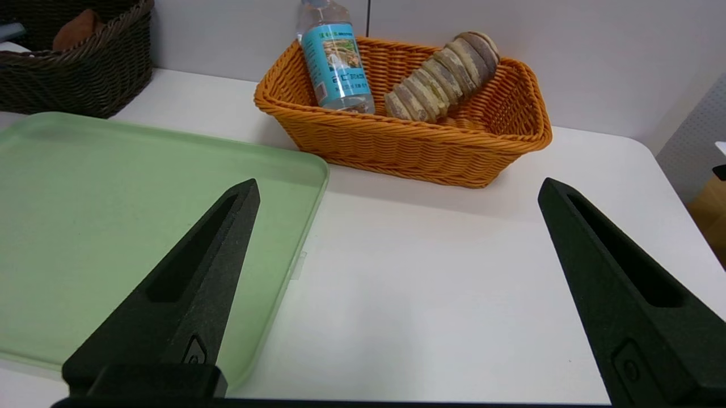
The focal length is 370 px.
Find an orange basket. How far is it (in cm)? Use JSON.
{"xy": [457, 152], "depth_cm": 35.4}
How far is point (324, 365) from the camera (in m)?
0.27
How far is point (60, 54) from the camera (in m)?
0.38
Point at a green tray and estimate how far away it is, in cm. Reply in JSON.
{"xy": [112, 185], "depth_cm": 38.3}
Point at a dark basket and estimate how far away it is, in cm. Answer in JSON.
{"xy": [84, 80], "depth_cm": 40.9}
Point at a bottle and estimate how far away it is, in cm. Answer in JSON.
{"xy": [326, 37], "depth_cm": 40.6}
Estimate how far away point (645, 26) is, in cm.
41.9
